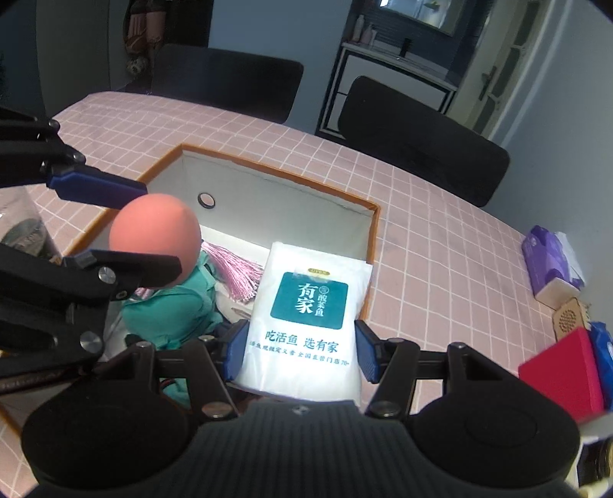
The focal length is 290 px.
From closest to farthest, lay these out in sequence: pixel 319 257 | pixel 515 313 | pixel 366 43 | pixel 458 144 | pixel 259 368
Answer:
pixel 259 368 < pixel 319 257 < pixel 515 313 < pixel 458 144 < pixel 366 43

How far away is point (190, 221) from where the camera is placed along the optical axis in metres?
0.135

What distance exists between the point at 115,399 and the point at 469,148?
0.710m

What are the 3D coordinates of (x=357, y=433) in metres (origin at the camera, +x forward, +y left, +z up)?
(0.048, -0.010, -0.034)

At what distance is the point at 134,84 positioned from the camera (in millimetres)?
2118

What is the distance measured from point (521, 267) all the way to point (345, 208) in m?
0.448

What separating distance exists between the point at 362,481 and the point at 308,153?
1.744 feet

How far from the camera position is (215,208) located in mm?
327

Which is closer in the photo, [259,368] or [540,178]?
[259,368]

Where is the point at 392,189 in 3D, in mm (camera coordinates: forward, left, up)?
(500, -163, 129)

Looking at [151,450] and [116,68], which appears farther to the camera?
[116,68]

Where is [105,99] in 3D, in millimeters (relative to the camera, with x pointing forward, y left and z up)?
(561, 545, 444)

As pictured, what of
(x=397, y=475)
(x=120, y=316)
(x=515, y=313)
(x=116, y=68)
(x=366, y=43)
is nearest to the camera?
(x=397, y=475)

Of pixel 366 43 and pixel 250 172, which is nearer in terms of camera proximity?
pixel 250 172

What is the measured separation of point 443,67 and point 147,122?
2.266 meters

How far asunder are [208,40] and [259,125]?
174.5 centimetres

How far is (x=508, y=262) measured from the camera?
0.459m

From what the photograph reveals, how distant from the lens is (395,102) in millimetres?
563

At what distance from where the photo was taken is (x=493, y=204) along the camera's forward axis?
83.4cm

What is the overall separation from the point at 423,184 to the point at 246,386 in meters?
0.548

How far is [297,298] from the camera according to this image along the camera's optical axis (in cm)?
14.7

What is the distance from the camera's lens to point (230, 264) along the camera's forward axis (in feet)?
0.961

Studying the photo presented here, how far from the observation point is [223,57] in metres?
0.556
